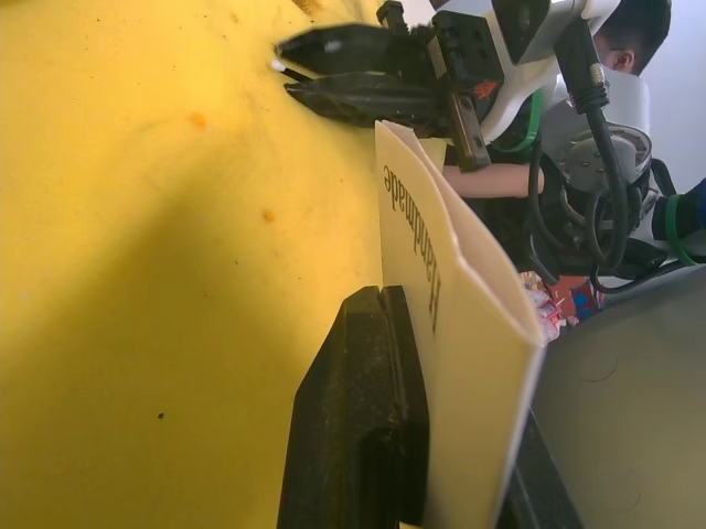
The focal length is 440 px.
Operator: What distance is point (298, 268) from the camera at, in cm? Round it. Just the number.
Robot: 15
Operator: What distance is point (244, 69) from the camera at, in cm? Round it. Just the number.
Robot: 16
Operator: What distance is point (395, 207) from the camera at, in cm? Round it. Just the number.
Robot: 8
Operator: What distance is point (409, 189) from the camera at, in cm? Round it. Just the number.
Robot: 7
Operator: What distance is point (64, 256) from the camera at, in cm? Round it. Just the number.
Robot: 9
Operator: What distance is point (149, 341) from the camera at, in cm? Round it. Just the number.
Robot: 10
